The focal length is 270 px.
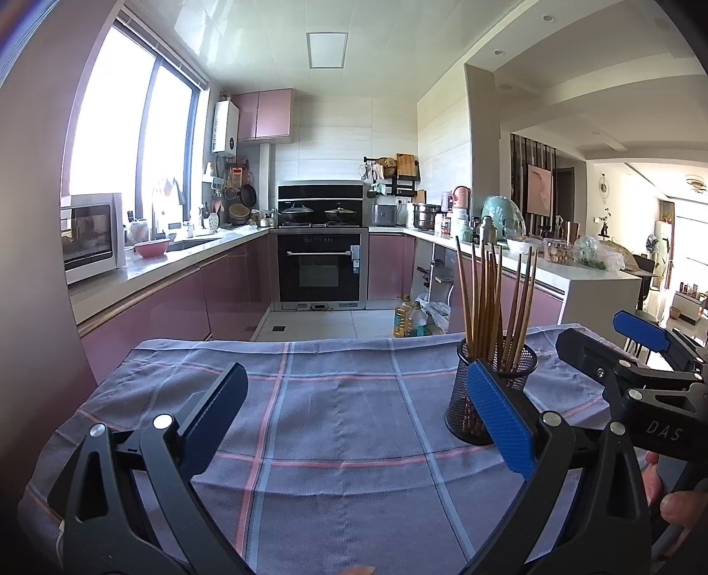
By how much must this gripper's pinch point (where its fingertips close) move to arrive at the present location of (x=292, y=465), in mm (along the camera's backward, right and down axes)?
(-79, -60, 133)

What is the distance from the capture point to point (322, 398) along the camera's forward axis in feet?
1.026

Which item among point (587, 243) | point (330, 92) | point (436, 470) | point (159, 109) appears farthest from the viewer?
point (330, 92)

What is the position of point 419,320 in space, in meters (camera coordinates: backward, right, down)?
(-1.885, 0.443, 0.244)

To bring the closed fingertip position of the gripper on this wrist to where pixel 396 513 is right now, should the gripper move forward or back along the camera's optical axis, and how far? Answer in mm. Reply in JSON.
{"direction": "forward", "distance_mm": 31}

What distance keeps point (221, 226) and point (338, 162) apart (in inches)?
54.42

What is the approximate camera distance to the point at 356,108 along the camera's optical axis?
254.9 centimetres

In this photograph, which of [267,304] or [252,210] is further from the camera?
[252,210]

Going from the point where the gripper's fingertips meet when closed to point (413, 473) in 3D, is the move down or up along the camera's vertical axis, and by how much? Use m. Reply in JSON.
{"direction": "down", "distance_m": 0.138}

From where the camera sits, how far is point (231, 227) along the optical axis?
2.357 meters

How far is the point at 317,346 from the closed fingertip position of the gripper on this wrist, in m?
0.308

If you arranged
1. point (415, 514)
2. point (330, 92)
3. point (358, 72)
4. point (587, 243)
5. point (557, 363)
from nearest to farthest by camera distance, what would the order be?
1. point (415, 514)
2. point (557, 363)
3. point (587, 243)
4. point (358, 72)
5. point (330, 92)

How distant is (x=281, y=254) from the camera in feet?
7.760

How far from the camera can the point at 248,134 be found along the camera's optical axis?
2267mm

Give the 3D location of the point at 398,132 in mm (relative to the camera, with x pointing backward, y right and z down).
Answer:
(-2676, 462, -1706)

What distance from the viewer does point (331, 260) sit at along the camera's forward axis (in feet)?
7.981

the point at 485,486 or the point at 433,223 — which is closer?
the point at 485,486

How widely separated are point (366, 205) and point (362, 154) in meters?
0.584

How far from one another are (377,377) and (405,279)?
2212mm

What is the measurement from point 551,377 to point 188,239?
191.3 centimetres

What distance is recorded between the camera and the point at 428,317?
6.135 feet

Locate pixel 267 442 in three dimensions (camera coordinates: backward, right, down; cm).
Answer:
(-23.3, -9.1, 16.0)

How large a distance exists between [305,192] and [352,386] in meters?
2.594

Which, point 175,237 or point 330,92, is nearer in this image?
point 175,237

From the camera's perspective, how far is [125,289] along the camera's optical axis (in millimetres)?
509

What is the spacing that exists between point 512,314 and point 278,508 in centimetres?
30.8

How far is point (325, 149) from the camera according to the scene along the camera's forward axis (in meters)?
2.655
